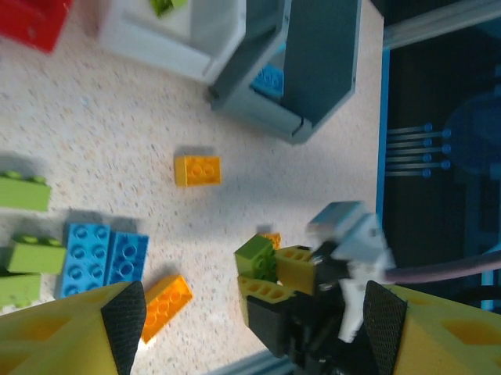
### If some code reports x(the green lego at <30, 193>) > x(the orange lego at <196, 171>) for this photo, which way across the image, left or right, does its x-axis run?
Left

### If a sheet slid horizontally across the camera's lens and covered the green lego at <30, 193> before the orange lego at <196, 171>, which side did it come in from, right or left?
Left

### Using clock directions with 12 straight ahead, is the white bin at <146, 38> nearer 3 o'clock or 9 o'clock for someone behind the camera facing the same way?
9 o'clock

